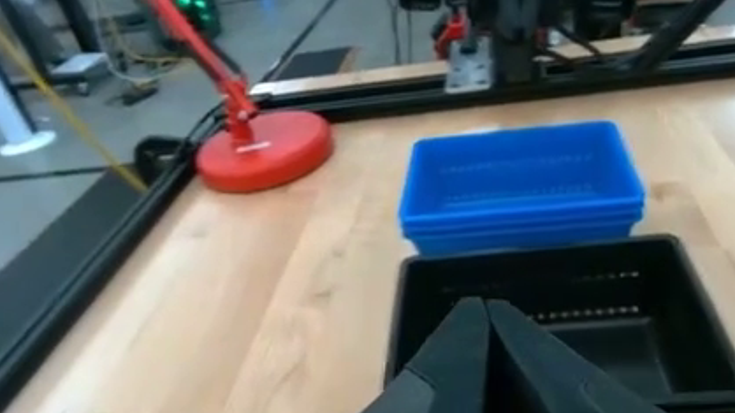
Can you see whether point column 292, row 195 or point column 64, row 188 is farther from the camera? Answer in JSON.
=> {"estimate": "point column 64, row 188"}
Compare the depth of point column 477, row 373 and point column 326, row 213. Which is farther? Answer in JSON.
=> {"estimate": "point column 326, row 213"}
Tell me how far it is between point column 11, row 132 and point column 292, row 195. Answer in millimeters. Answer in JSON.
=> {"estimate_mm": 3521}
